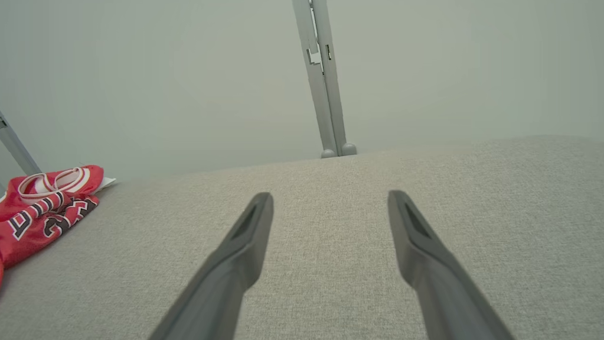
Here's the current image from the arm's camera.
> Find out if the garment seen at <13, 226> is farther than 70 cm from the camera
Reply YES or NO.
NO
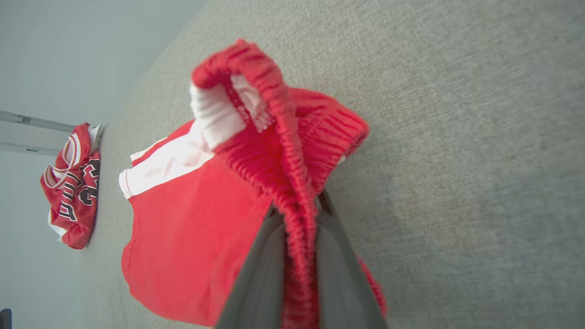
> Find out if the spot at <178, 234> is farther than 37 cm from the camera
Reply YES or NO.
NO
